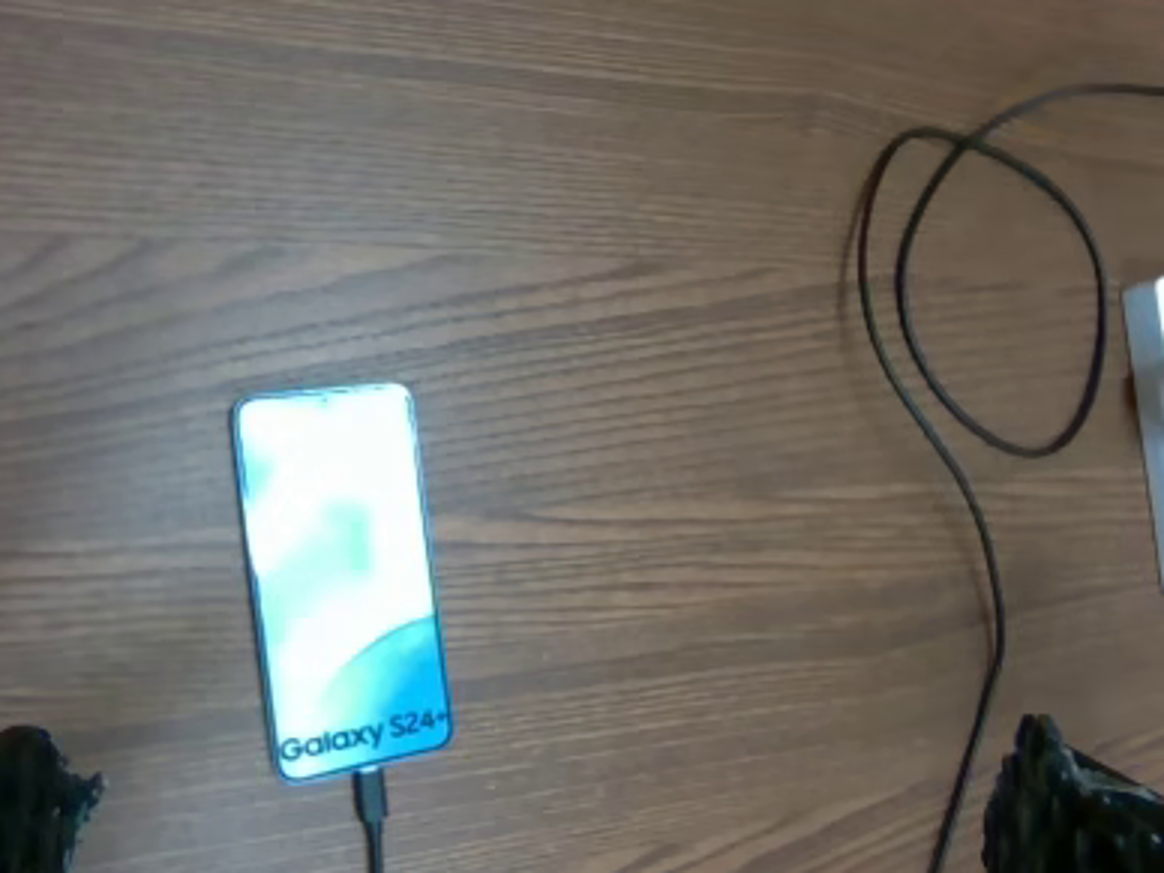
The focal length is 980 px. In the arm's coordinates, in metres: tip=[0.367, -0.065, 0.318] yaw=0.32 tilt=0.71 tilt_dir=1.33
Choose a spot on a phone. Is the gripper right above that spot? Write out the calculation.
Phone: at (325, 439)
Going straight down, the gripper lands at: (204, 615)
Gap right in the picture ≈ 0.043 m
Gap up in the picture ≈ 0.073 m
Picture right, in the arm's axes = (cos(yaw), sin(yaw)) = (cos(0.32), sin(0.32)) = (0.949, 0.315)
Picture up, in the arm's axes = (-sin(yaw), cos(yaw)) = (-0.315, 0.949)
Move = gap right · picture right + gap up · picture up = 0.043 · (0.949, 0.315) + 0.073 · (-0.315, 0.949) = (0.018, 0.083) m
New position = tip + move = (0.367, -0.065) + (0.018, 0.083) = (0.385, 0.018) m
Length of the move = √(0.018² + 0.083²) = 0.085 m
Lined up (within 0.02 m)? 0.085 ≥ 0.02, so no
